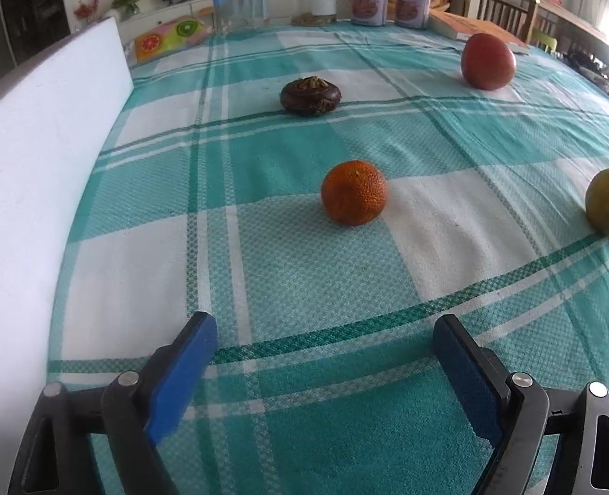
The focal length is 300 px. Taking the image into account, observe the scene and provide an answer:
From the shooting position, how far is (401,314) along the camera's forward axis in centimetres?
12.0

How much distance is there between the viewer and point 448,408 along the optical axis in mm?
93

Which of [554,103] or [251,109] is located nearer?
[251,109]

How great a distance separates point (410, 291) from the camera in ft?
0.411

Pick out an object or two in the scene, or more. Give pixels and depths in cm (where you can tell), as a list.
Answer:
- tangerine (352, 199): 13.3 cm
- white foam box wall (10, 204)
- red apple (488, 61): 21.7 cm
- dark brown fruit (310, 96): 19.8 cm

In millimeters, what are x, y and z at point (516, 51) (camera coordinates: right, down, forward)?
(408, -380, 382)

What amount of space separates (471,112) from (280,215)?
201mm

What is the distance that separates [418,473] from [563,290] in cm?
11.8

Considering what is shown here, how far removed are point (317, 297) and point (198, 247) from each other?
0.210ft

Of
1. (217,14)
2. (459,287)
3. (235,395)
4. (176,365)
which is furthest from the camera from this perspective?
(217,14)

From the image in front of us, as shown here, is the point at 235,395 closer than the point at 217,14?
Yes

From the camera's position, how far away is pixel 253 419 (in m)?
0.097

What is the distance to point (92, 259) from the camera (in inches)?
5.53

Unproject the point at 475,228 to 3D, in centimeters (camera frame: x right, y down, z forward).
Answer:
(9.1, -0.9, 14.2)

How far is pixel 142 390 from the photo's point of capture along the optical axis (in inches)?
2.63

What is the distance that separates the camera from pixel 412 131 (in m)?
0.196

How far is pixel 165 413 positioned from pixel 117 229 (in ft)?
0.406

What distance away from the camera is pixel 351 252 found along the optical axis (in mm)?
138
